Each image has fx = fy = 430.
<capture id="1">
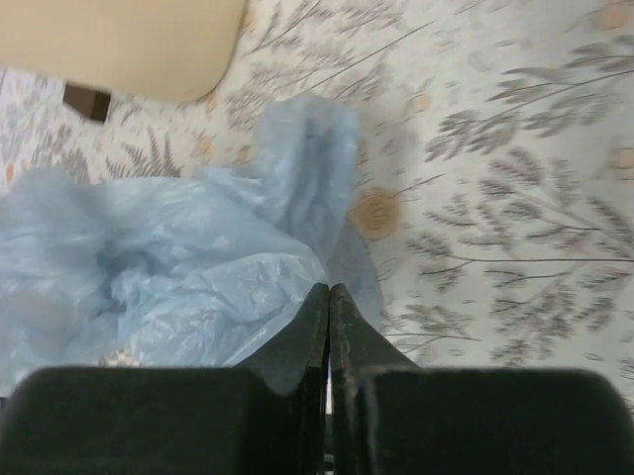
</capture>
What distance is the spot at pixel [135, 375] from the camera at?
The distance from the camera to the spot at pixel [135, 375] comes out to 34 mm.
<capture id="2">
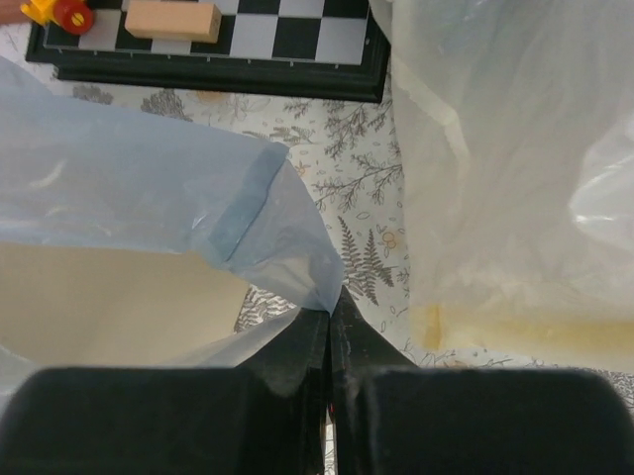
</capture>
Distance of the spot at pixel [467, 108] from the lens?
From the lens, the spot at pixel [467, 108] is about 233 mm away.
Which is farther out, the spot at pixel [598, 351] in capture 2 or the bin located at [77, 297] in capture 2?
Comparing how far the spot at pixel [598, 351] in capture 2 and the bin located at [77, 297] in capture 2 are from the camera, the farther is the bin located at [77, 297] in capture 2.
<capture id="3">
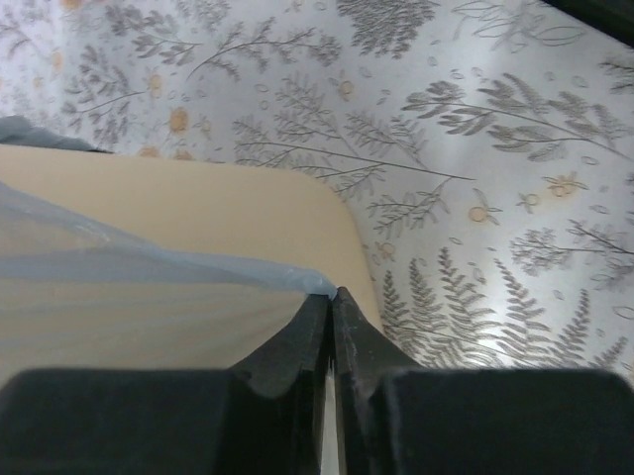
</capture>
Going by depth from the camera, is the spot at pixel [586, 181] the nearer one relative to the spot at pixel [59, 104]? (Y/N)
Y
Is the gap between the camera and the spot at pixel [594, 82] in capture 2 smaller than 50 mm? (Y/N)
N
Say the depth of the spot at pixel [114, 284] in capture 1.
The spot at pixel [114, 284] in capture 1 has a depth from the camera of 210 mm.
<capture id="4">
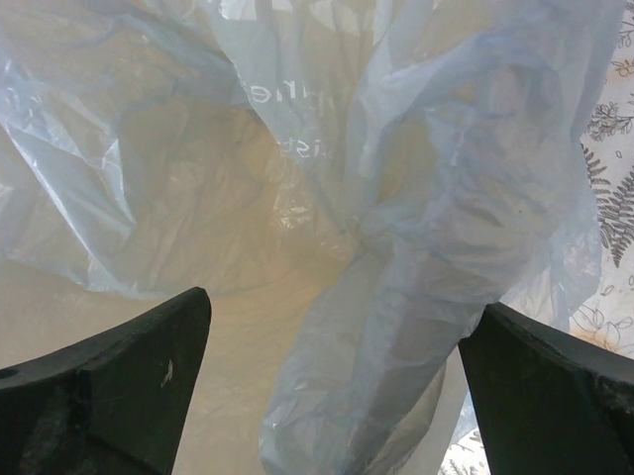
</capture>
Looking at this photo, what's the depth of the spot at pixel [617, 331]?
The range from the camera to the spot at pixel [617, 331] is 282 mm.
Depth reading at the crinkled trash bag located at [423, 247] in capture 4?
From the lens, the crinkled trash bag located at [423, 247] in capture 4 is about 98 mm away.
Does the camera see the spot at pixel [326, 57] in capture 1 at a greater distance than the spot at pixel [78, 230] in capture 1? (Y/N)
Y
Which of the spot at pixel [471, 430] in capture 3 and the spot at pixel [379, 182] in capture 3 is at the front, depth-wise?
Looking at the spot at pixel [471, 430] in capture 3 and the spot at pixel [379, 182] in capture 3, what sits nearer the lens is the spot at pixel [471, 430] in capture 3.
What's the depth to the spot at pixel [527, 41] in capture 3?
Measured from the camera, the spot at pixel [527, 41] in capture 3 is 203 mm away.
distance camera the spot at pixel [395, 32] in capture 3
In camera coordinates, the spot at pixel [395, 32] in capture 3 has a depth of 236 mm.
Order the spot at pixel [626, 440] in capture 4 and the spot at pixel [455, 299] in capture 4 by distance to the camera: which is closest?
In the comparison between the spot at pixel [626, 440] in capture 4 and the spot at pixel [455, 299] in capture 4, the closer to the camera is the spot at pixel [626, 440] in capture 4.
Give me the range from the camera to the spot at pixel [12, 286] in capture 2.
Looking through the camera, the spot at pixel [12, 286] in capture 2 is about 287 mm away.
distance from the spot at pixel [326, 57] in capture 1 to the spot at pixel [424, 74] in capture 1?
Taking depth into account, the spot at pixel [326, 57] in capture 1 and the spot at pixel [424, 74] in capture 1 are 68 mm apart.
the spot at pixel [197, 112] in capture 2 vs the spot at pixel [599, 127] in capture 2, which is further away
In terms of distance to the camera, between the spot at pixel [197, 112] in capture 2 and the spot at pixel [599, 127] in capture 2 the larger belongs to the spot at pixel [197, 112] in capture 2.
